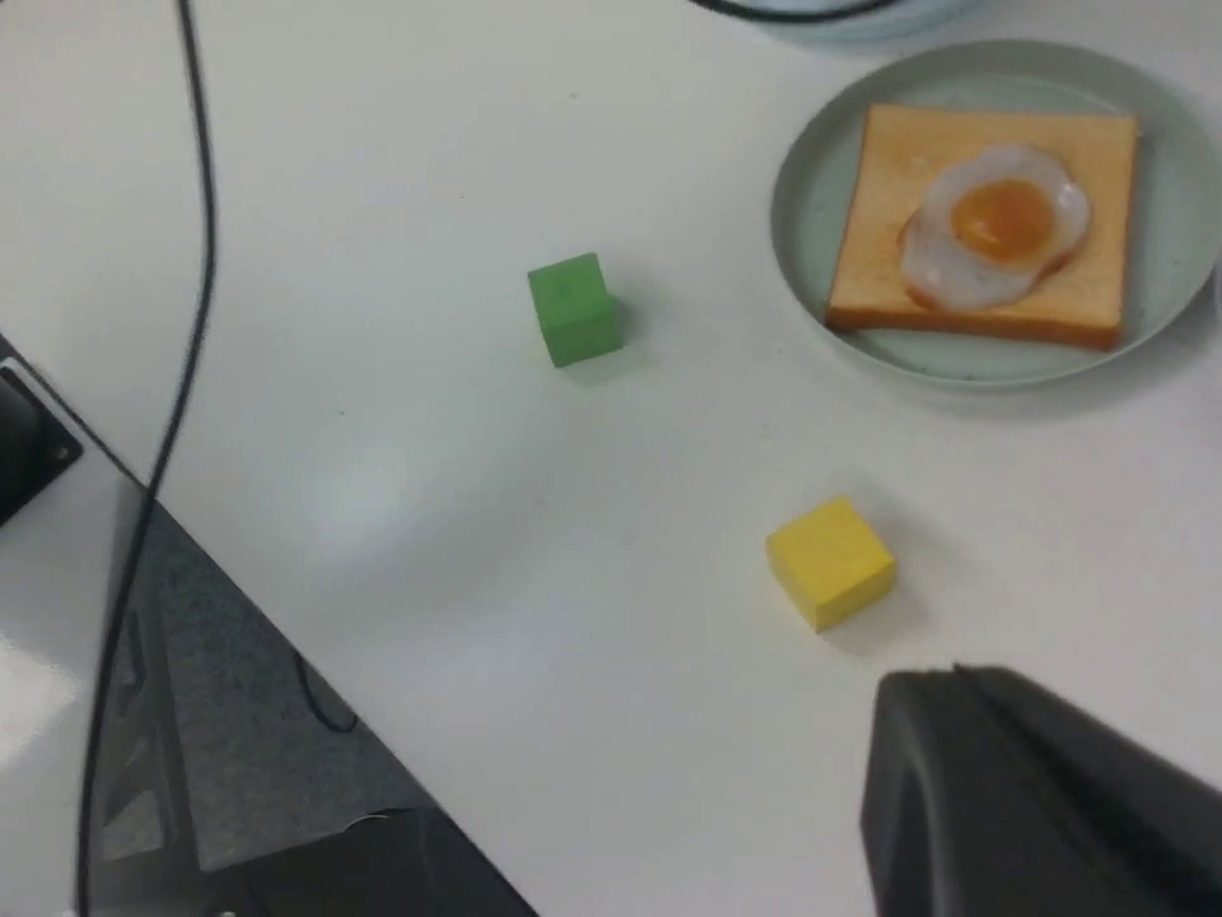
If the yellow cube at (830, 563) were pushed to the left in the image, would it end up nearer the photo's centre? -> Yes.
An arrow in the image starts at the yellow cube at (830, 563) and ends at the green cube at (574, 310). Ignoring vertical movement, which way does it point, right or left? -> Left.
